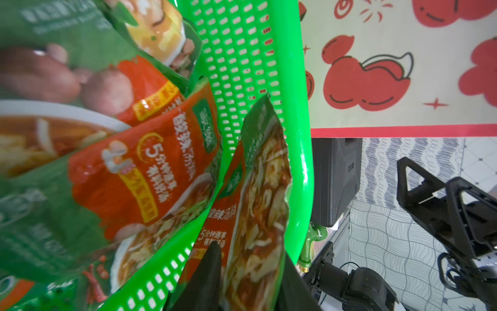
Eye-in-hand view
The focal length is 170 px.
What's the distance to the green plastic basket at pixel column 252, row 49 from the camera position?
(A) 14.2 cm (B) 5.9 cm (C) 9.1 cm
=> (A)
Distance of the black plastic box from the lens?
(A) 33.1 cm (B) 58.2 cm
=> (A)
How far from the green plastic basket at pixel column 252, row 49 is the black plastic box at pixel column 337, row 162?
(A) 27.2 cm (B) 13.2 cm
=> (A)
